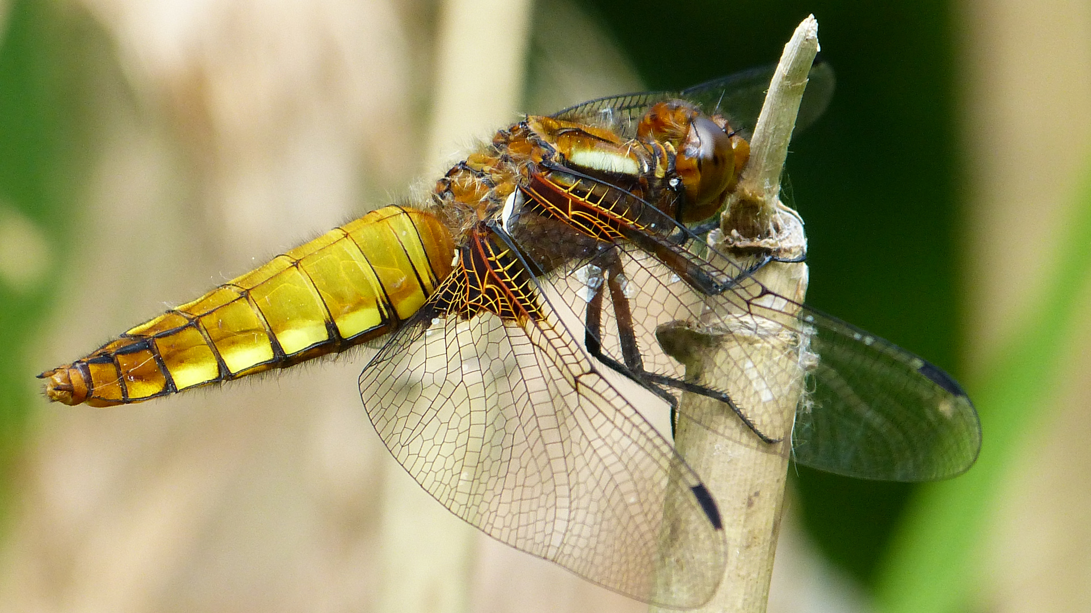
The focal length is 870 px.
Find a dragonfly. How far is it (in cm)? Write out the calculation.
Location: (550, 338)
Opposite edges: (46, 371), (962, 390)
Apparent size = √((962 − 46)² + (390 − 371)²) = 916 px
True size ≈ 5.0 cm
Depth = focal length × true size ÷ apparent size = 870 × 5.0 ÷ 916 = 4.7 cm
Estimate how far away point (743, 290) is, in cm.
4.1
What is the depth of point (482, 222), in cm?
4.9
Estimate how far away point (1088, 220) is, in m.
0.04
